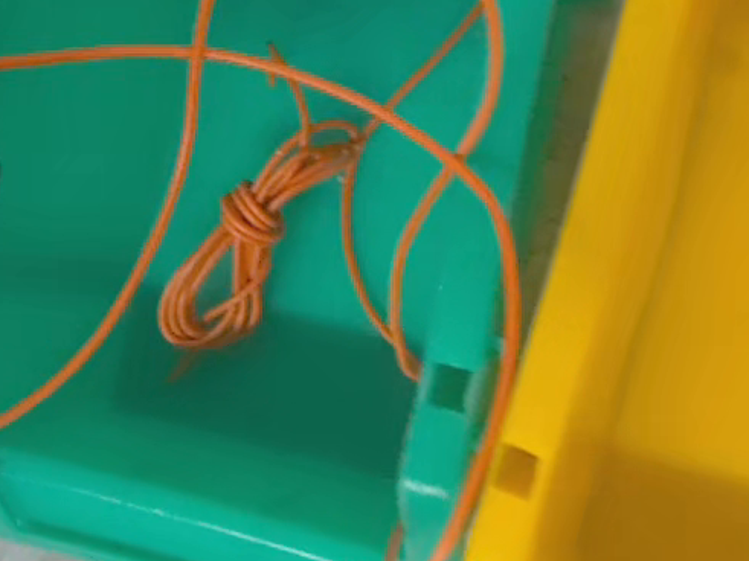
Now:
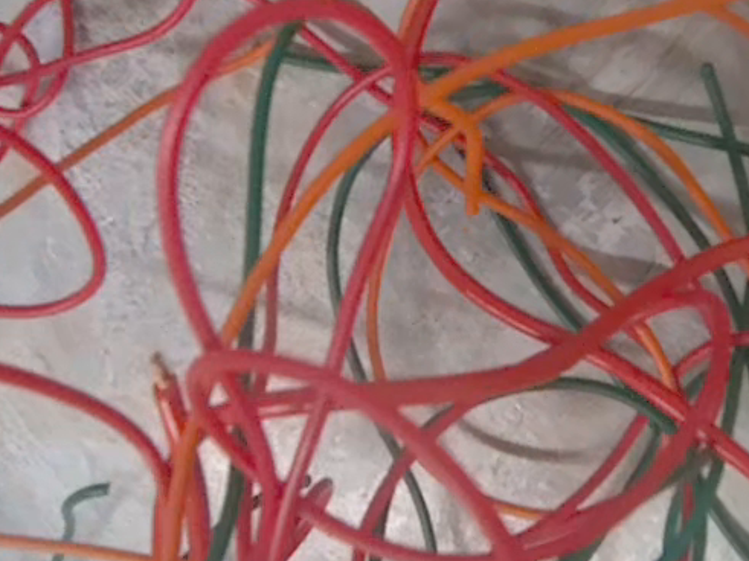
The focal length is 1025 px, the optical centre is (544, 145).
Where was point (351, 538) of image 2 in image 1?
out of view
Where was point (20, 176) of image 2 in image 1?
out of view
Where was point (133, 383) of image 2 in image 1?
out of view
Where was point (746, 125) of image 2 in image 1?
out of view
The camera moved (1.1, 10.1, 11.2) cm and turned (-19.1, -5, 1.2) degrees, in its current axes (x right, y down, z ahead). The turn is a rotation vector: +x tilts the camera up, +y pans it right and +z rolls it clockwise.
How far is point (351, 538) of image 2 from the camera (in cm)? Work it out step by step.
Match in image 1: out of view, so can't triangulate
Estimated depth ≈ 17.4 cm
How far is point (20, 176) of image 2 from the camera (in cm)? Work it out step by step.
Match in image 1: out of view, so can't triangulate
Estimated depth ≈ 19.7 cm
